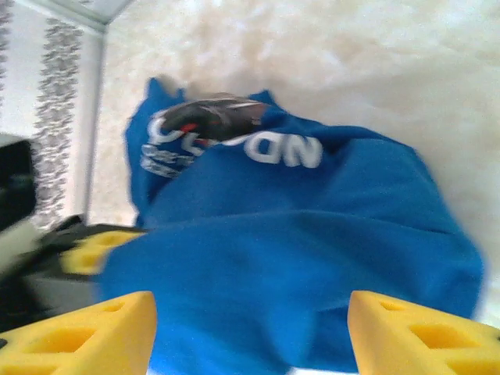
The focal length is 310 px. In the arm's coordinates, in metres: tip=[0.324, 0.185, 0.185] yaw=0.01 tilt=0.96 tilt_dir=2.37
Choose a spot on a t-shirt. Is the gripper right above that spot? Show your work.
T-shirt: pixel (297, 258)
Where the gripper would land: (342, 287)
Offset right in the picture: about -0.014 m
Offset up in the picture: about 0.012 m
Picture right, in the arm's axes = (cos(yaw), sin(yaw)) = (cos(0.01), sin(0.01)) = (1.000, 0.010)
Picture up, in the arm's axes = (-sin(yaw), cos(yaw)) = (-0.010, 1.000)
Move = offset right * picture right + offset up * picture up = -0.014 * (1.000, 0.010) + 0.012 * (-0.010, 1.000) = (-0.014, 0.012) m
New position = tip + move = (0.324, 0.185) + (-0.014, 0.012) = (0.310, 0.197) m
Distance to move = sqrt((-0.014)^2 + 0.012^2) = 0.018 m
Lined up (within 0.02 m)? 0.018 < 0.02, so yes
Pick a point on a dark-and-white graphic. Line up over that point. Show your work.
Dark-and-white graphic: pixel (211, 117)
Where the gripper would land: (342, 287)
Offset right in the picture: about -0.153 m
Offset up in the picture: about 0.137 m
Picture right, in the arm's axes = (cos(yaw), sin(yaw)) = (cos(0.01), sin(0.01)) = (1.000, 0.010)
Picture up, in the arm's axes = (-sin(yaw), cos(yaw)) = (-0.010, 1.000)
Move = offset right * picture right + offset up * picture up = -0.153 * (1.000, 0.010) + 0.137 * (-0.010, 1.000) = (-0.154, 0.135) m
New position = tip + move = (0.324, 0.185) + (-0.154, 0.135) = (0.170, 0.320) m
Distance to move = sqrt((-0.154)^2 + 0.135^2) = 0.205 m
Lined up before the move (within 0.02 m)? 0.205 >= 0.02, so no
